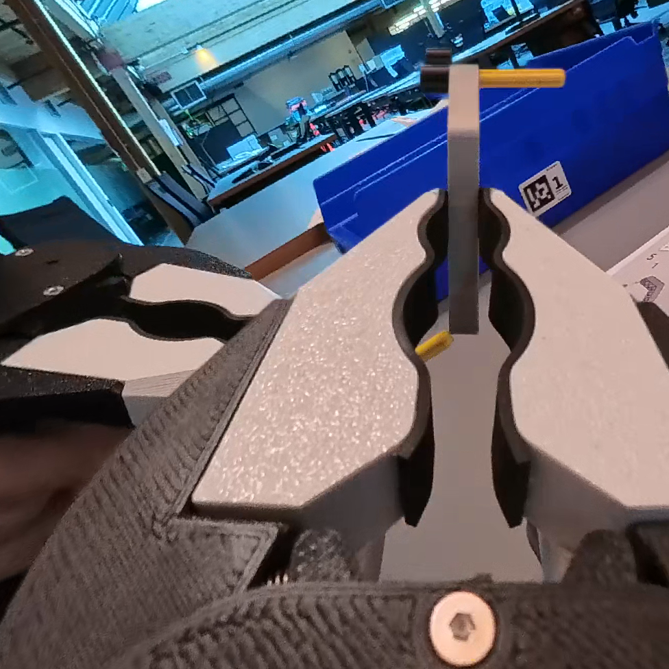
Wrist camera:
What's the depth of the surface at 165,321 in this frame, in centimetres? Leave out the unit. 20.6
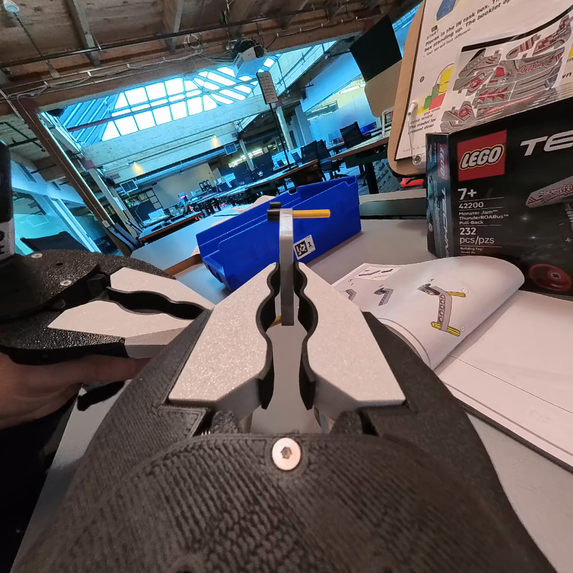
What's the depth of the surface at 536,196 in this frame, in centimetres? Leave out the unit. 17.3
